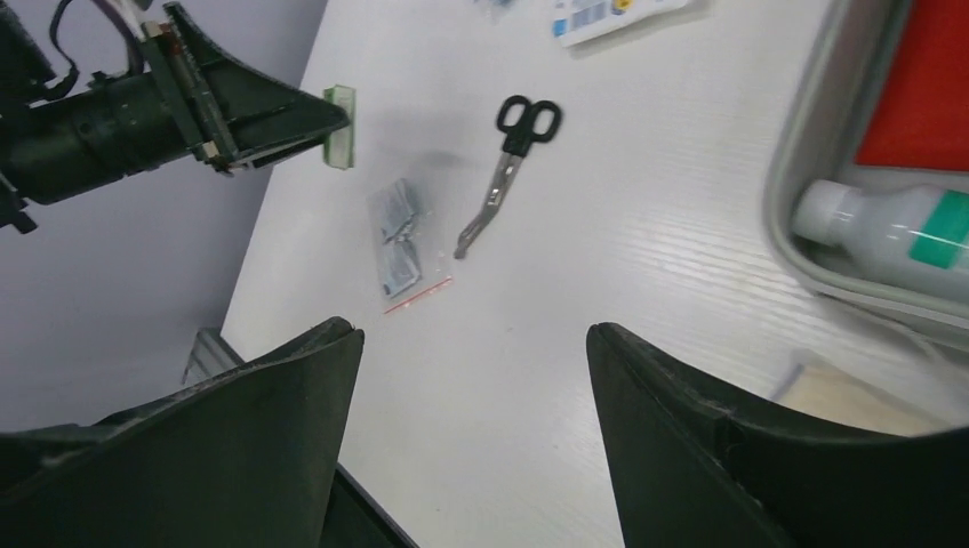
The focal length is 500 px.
(1) Which way is the green label at <939, 240> from the gripper, left or right?
A) right
B) left
Solution: A)
(2) Along the tool's pointing axis, how far past the tip is the green label at <939, 240>?
A) 0.053 metres
B) 0.035 metres
C) 0.023 metres
Solution: A)
